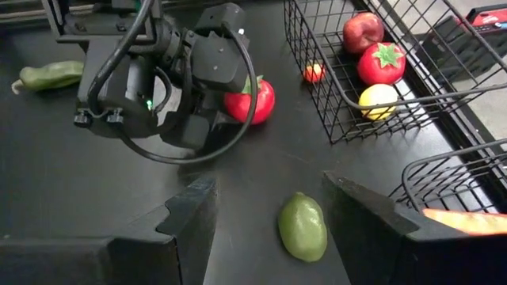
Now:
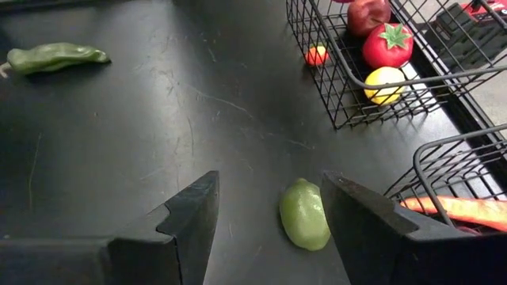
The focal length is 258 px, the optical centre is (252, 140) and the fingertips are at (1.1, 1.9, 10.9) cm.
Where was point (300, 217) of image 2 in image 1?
[298, 229]
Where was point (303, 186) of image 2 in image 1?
[300, 200]
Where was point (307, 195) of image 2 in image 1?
[304, 208]
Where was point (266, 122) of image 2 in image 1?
[265, 136]
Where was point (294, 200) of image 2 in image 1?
[291, 214]
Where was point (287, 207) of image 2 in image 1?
[284, 220]
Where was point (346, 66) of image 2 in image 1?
[339, 86]
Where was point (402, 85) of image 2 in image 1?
[391, 106]
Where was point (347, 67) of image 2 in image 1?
[340, 88]
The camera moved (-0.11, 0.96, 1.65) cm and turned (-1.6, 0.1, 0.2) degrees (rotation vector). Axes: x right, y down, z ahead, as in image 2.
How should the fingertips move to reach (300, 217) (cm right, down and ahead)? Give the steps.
In image 1: (298, 229)
Lens distortion: small
Without the rotation = (298, 229) rotated by (1.6, -0.1, -0.2) degrees = (297, 221)
Disparity in y = 221 - 217 = 4 px, too small to triangulate
Depth by eye ≈ 27.1 cm
Right of the camera = (x - centre x) * depth / focal length = (300 - 252) * 27.1 / 258 = 5.0 cm
Down from the camera = (y - centre y) * depth / focal length = (217 - 140) * 27.1 / 258 = 8.1 cm
Offset = (right, down, depth) - fingertips = (5.0, 8.1, 27.1) - (1.1, 1.9, 10.9) = (3.9, 6.2, 16.2) cm
Between the fingers? no
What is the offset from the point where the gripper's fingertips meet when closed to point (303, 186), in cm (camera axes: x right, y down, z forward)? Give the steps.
In image 1: (300, 200)
Lens distortion: small
Without the rotation = (300, 200) rotated by (1.6, -0.1, -0.2) degrees = (299, 192)
Disparity in y = 192 - 186 = 6 px, too small to triangulate
Depth by eye ≈ 28.1 cm
Right of the camera = (x - centre x) * depth / focal length = (303 - 252) * 28.1 / 258 = 5.6 cm
Down from the camera = (y - centre y) * depth / focal length = (186 - 140) * 28.1 / 258 = 5.0 cm
Offset = (right, down, depth) - fingertips = (5.6, 5.0, 28.1) - (1.1, 1.9, 10.9) = (4.5, 3.1, 17.2) cm
Between the fingers? no
